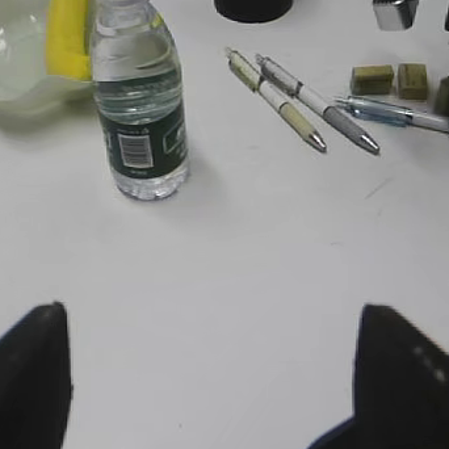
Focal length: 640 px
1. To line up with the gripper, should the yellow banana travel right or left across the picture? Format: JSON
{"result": "right"}
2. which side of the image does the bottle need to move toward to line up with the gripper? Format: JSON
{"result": "right"}
